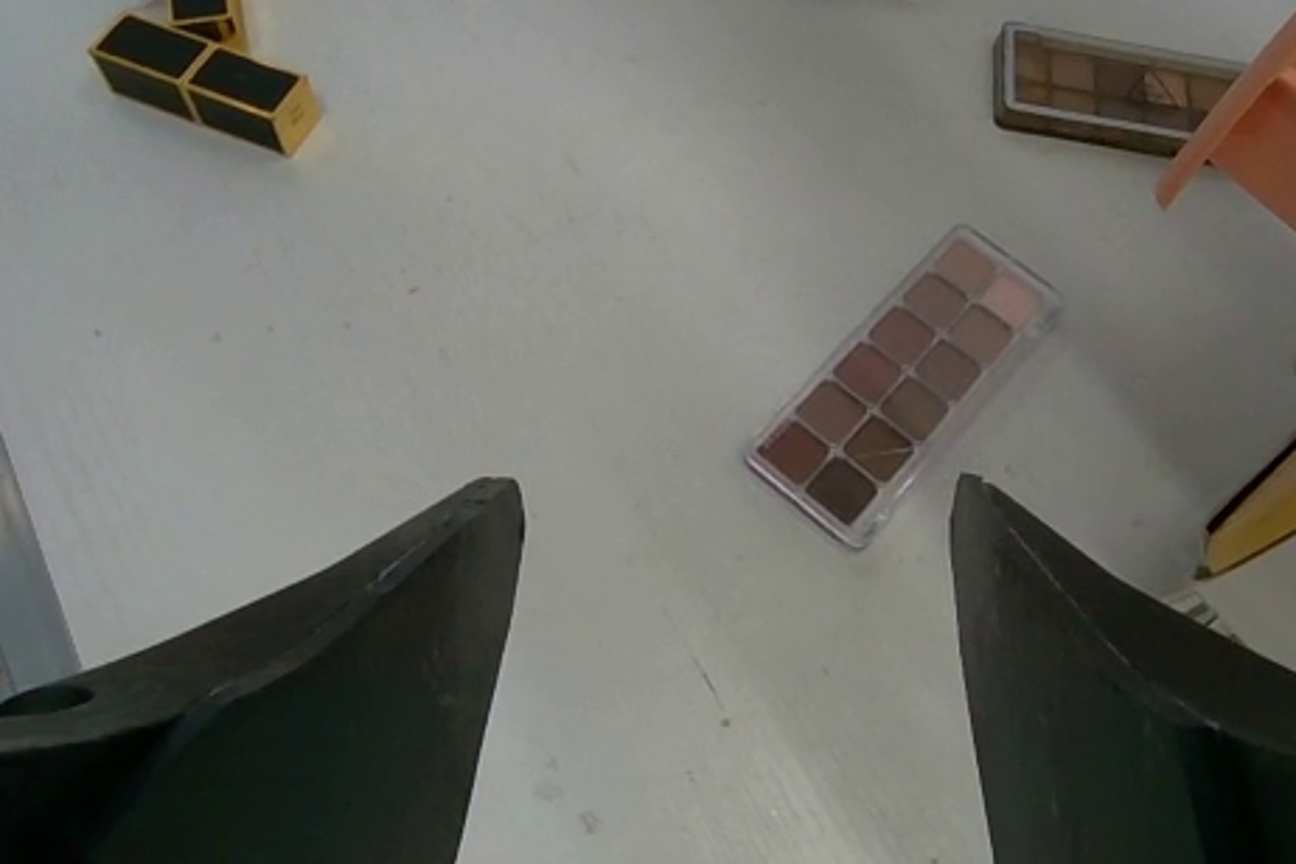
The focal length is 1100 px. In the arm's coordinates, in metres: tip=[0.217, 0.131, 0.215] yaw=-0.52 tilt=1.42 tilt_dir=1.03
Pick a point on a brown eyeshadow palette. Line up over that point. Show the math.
Brown eyeshadow palette: at (932, 354)
Spot straight below the gripper: (656, 787)
Gap right in the picture ~ 0.088 m
Gap up in the picture ~ 0.150 m
Picture right, in the arm's axes = (cos(yaw), sin(yaw)) = (cos(-0.52), sin(-0.52)) = (0.868, -0.497)
Picture up, in the arm's axes = (-sin(yaw), cos(yaw)) = (0.497, 0.868)
Move = gap right * picture right + gap up * picture up = 0.088 * (0.868, -0.497) + 0.150 * (0.497, 0.868) = (0.151, 0.086) m
New position = tip + move = (0.217, 0.131) + (0.151, 0.086) = (0.368, 0.217) m
Length of the move = sqrt(0.151**2 + 0.086**2) = 0.174 m
Lined up already (within 0.02 m)? 0.174 >= 0.02, so no
